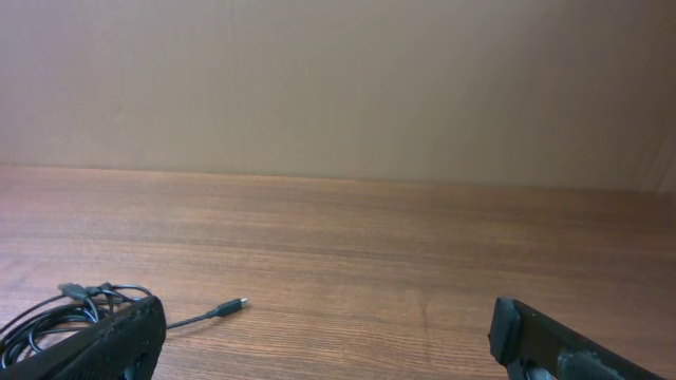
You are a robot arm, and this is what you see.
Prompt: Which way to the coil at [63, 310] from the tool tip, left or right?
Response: Left.

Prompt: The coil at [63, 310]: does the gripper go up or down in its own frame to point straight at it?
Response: Down.

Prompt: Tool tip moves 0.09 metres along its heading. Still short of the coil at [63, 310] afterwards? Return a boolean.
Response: True

